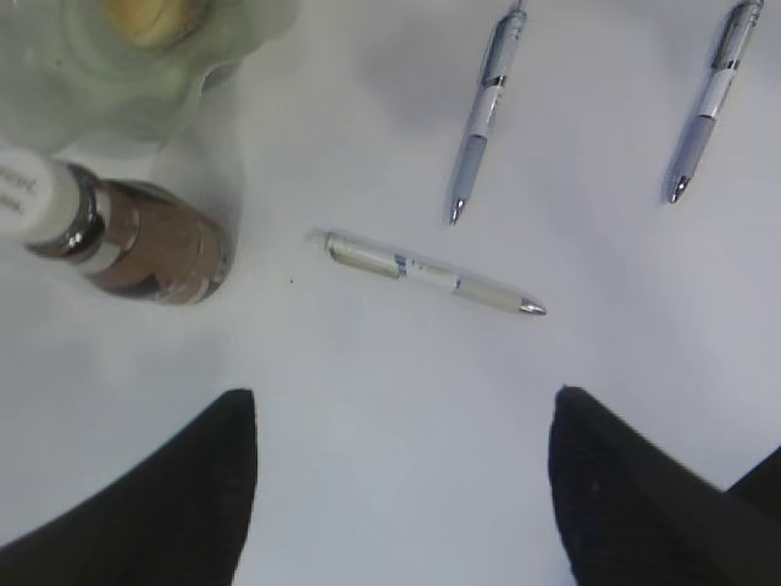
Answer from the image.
Aiming the tool tip at the pale blue pen at (503, 49) without moving forward requires 6cm right and 7cm up.
The approach depth from the fingertips to the pale blue pen at (503, 49) is about 30cm.
